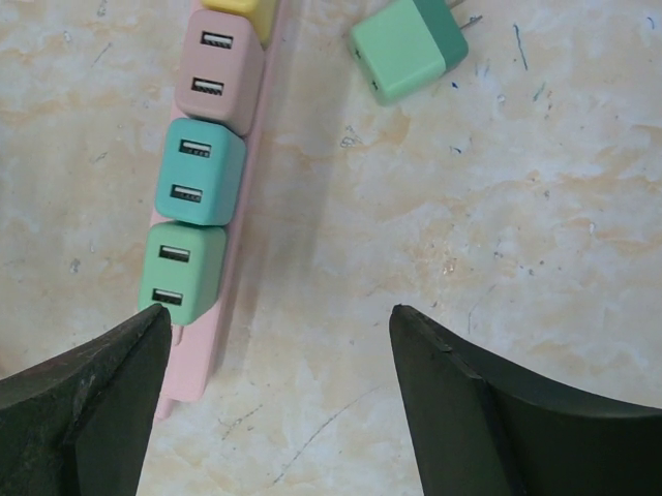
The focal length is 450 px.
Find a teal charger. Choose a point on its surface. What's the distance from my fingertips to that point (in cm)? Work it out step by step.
Where the fingertips would meet: at (283, 312), depth ≈ 14.9 cm
Teal charger: at (205, 150), depth ≈ 17.9 cm
Forward = object depth - fingertip depth = 17.9 - 14.9 = 3.0 cm
Right of the fingertips ≈ -3.2 cm
Down from the fingertips ≈ -6.1 cm
Total distance = √(forward² + right² + down²) = √(3.0² + (-3.2)² + (-6.1)²) = 7.5 cm
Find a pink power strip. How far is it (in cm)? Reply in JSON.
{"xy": [192, 351], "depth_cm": 23.0}
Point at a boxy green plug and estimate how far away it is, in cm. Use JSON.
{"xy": [409, 45], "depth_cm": 21.1}
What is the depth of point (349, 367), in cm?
25.4
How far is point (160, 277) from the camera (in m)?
0.18
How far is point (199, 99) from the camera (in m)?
0.17
